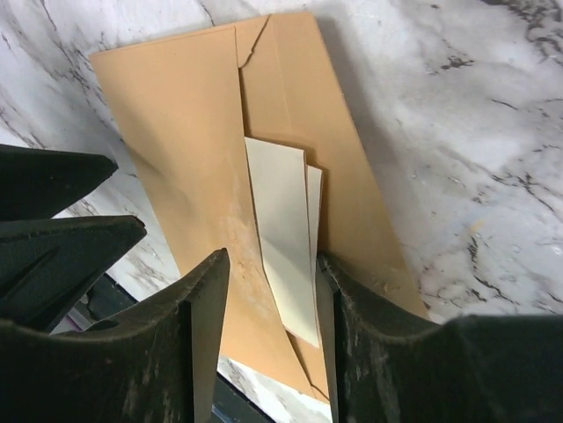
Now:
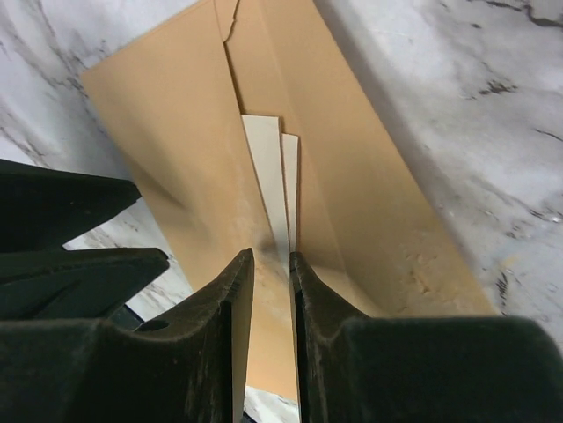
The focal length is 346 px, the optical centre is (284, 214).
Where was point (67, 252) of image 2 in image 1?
moved
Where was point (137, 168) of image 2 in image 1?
[136, 155]
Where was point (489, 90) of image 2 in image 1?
[450, 65]
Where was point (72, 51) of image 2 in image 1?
[73, 44]
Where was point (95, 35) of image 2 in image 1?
[95, 28]
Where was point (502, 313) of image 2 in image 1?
[475, 277]
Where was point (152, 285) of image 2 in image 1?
[151, 269]
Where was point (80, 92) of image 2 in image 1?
[81, 83]
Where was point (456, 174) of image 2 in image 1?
[425, 145]
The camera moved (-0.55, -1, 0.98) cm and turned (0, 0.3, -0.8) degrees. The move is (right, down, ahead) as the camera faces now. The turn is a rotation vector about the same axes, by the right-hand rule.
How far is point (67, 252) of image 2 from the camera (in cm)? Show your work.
Same point in image 1: it moved, so can't triangulate
Estimated depth ≈ 13.1 cm
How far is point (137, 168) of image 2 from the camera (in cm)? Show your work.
Same point in image 1: (136, 155)
Lens distortion: small
Corrected for the turn = (136, 155) rotated by (0, -0.3, 0.8) degrees = (135, 153)
Parallax in y = 153 - 168 = -15 px
Pixels from centre = 153 - 214 = -61 px
Depth = (focal length * move down - pixels from centre * move ahead) / parallax = (346 * (-1) - (-61) * 0.98) / (-15) = (-346 - (-59.78)) / (-15) = -286.22 / (-15) = 19.1 cm
